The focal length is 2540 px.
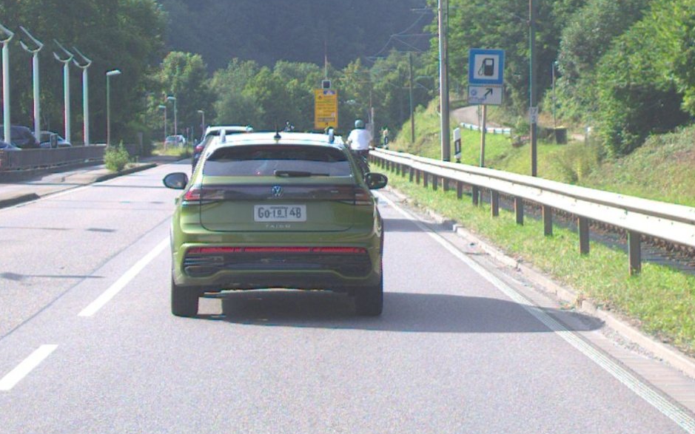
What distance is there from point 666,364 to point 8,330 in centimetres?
504

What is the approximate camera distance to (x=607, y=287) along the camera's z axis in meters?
22.2

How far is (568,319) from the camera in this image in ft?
66.1

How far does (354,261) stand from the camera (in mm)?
19307

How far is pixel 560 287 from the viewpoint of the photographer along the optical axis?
24327mm

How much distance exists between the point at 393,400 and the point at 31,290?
974cm

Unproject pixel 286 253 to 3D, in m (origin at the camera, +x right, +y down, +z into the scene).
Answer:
(-0.47, 0.27, 19.25)

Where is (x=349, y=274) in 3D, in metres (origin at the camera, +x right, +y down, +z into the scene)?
(0.02, 0.44, 19.27)

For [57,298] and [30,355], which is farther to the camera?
[57,298]

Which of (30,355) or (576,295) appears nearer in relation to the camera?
(30,355)

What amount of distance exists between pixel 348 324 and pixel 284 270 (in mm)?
690

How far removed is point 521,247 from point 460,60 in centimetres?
2112

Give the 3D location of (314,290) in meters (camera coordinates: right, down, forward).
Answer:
(-0.25, 0.56, 19.40)

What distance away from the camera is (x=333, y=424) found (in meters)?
13.0

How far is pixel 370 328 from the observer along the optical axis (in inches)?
754

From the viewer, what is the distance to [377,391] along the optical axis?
1463 centimetres

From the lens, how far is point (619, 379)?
607 inches

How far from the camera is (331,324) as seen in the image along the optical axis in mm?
19524

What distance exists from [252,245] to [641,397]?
539 cm

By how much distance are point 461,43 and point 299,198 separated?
106 feet
